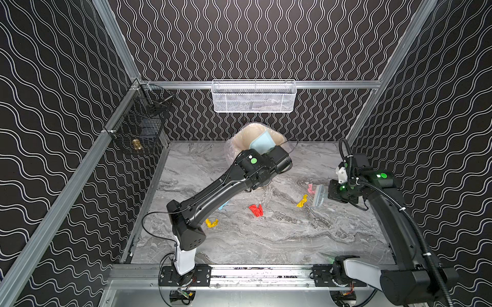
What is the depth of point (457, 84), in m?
0.60
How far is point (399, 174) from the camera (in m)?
0.83
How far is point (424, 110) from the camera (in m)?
0.72
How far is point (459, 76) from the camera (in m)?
0.59
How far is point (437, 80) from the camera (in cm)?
66.5
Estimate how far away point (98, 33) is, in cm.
70.6
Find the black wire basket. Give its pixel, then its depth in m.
(138, 125), 0.941 m
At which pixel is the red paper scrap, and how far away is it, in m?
(257, 211), 0.911 m
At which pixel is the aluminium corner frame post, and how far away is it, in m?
(111, 21), 0.733 m
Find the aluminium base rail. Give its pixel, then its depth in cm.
(122, 276), 77.1 cm
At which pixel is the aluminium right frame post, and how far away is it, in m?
(420, 17), 0.722 m
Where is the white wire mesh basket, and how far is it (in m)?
(249, 96), 1.044 m
